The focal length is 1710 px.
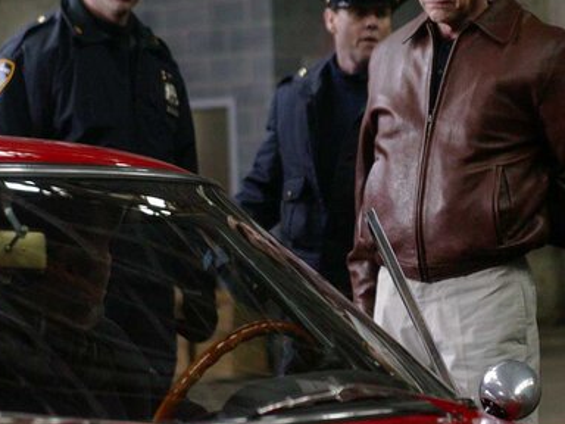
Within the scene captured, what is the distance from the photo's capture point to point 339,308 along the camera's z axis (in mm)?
2501

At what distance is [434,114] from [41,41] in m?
1.29

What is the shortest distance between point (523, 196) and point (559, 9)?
12.2m

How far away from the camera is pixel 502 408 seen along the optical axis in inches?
93.5

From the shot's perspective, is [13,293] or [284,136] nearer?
[13,293]

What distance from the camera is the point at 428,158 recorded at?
3511 millimetres

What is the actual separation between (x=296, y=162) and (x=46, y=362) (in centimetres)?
311

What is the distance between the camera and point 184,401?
2180 millimetres

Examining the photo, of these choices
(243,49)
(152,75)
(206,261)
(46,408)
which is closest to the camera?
(46,408)

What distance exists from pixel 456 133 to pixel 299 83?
1.84m

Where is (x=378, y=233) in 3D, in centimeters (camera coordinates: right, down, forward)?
(15, 3, 258)

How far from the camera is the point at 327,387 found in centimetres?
225

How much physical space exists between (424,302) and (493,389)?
3.76 feet

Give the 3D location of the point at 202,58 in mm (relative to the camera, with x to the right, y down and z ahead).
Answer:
(-520, -999, 11162)

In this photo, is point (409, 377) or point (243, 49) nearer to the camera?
point (409, 377)

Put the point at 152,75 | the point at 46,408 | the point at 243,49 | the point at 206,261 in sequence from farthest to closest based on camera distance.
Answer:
the point at 243,49 → the point at 152,75 → the point at 206,261 → the point at 46,408

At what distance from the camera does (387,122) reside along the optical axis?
12.0 feet

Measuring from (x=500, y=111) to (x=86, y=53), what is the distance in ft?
4.39

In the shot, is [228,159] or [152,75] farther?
[228,159]

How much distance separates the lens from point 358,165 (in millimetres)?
3876

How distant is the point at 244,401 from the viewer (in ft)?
7.28

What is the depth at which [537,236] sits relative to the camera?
3.47 metres

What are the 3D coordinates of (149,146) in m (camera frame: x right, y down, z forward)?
(-0.35, -0.17, 4.49)
